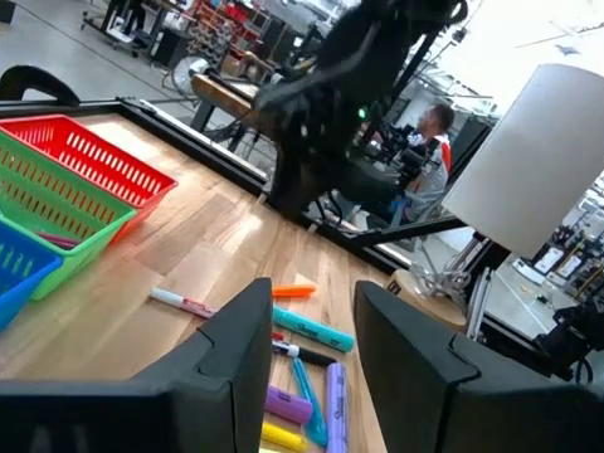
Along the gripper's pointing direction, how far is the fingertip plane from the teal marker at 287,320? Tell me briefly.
Around 28.4 cm to go.
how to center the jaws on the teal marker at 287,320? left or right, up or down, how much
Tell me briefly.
It needs 0.7 cm left and 18.6 cm down.
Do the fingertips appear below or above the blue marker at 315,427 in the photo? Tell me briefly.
In the photo, the fingertips are above the blue marker at 315,427.
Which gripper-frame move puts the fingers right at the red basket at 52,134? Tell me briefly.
It needs 26.8 cm left, 0.2 cm up and 36.0 cm forward.
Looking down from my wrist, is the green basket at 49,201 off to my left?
yes
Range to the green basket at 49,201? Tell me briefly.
It's 36.7 cm away.
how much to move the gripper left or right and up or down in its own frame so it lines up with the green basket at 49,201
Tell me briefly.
It's 22.3 cm left and 4.6 cm down.
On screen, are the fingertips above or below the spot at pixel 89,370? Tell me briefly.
In the photo, the fingertips are above the spot at pixel 89,370.
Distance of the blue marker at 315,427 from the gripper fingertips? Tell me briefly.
Looks like 26.1 cm.
